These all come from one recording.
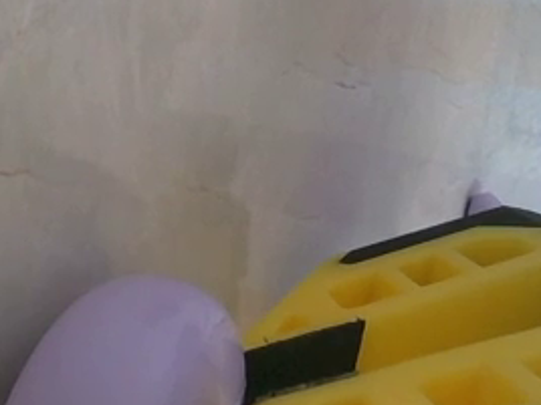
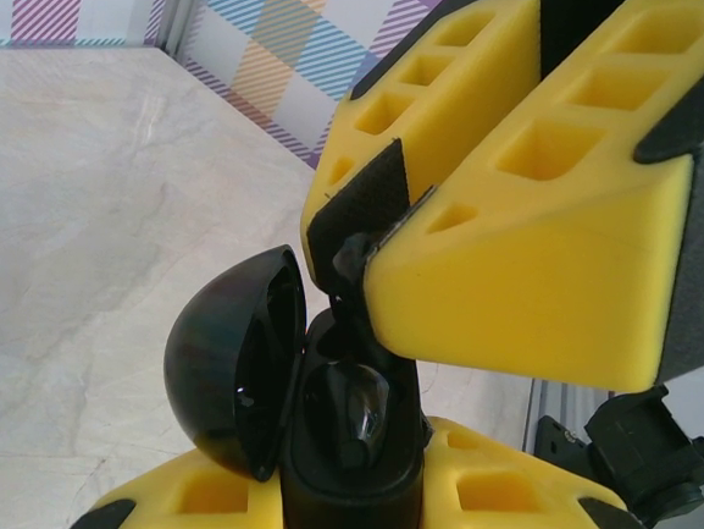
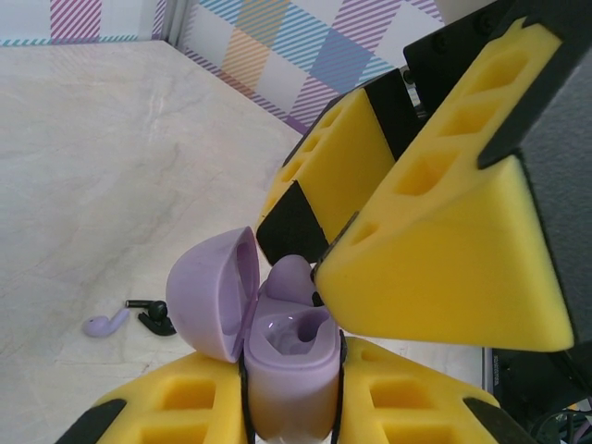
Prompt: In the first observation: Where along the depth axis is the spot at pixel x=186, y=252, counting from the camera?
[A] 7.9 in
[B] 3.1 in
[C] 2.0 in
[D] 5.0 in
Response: [D]

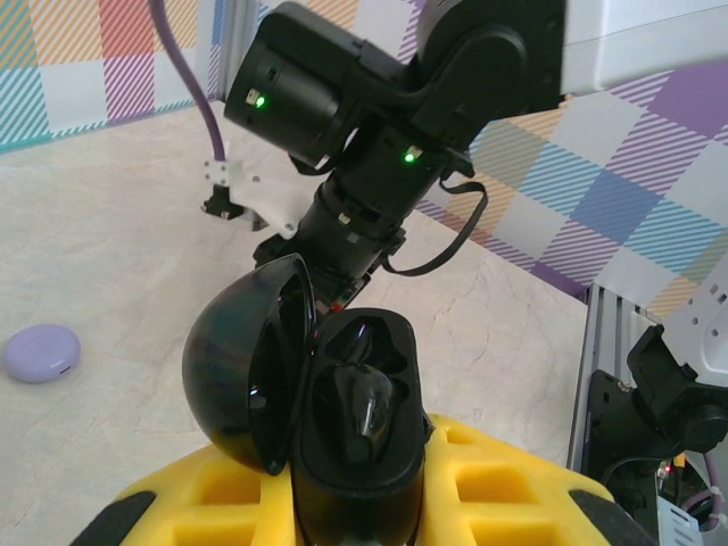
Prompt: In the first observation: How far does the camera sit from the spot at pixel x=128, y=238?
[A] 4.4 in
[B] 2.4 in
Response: [A]

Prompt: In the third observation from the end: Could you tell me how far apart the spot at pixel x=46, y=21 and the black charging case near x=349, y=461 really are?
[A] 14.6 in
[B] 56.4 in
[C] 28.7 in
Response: [C]

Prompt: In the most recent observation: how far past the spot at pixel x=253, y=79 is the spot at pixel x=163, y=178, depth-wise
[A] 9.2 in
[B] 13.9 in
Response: [B]

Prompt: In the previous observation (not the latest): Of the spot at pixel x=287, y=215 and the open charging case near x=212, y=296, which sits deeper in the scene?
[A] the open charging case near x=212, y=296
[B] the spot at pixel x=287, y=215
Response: [B]

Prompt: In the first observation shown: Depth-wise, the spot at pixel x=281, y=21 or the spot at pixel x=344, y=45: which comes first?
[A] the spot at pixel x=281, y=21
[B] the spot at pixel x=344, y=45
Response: [A]

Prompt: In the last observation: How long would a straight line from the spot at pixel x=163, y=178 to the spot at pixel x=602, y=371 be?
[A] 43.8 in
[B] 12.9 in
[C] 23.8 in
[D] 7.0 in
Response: [C]

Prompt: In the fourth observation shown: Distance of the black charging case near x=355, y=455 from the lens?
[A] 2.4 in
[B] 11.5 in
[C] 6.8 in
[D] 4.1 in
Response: [A]

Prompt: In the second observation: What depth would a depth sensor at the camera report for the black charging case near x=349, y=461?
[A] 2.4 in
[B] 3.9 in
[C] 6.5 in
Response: [A]

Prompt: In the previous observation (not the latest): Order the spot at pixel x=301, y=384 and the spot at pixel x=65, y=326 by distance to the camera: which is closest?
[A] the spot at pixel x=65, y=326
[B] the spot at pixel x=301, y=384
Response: [B]

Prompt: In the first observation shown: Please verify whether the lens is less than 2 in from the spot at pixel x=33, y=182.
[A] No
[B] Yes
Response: [A]

